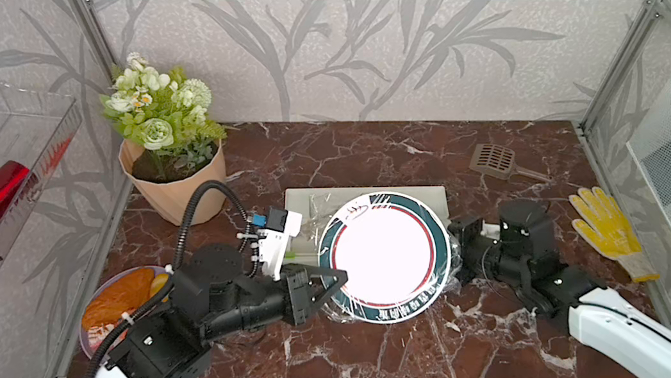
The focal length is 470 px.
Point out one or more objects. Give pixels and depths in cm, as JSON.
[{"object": "yellow work glove", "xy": [606, 230], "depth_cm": 101.9}, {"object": "purple plate of toy food", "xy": [107, 308], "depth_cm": 87.0}, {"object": "white green artificial flowers", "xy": [154, 110], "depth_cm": 85.4}, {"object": "beige flower pot", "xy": [161, 178], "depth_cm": 97.0}, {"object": "brown slotted spatula", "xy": [493, 160], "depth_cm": 113.2}]
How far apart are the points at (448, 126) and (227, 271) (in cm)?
86.2
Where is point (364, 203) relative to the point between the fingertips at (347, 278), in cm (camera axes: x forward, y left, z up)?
-0.7, -2.3, 10.4
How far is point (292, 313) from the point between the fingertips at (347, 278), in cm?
11.0
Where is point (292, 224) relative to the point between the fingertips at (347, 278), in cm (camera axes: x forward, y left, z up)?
-3.7, 7.2, 7.8
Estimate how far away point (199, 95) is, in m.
0.879
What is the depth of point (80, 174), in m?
1.012
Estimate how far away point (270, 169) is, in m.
1.140
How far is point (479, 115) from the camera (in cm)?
126.5
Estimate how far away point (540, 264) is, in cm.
63.0
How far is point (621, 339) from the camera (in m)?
0.523
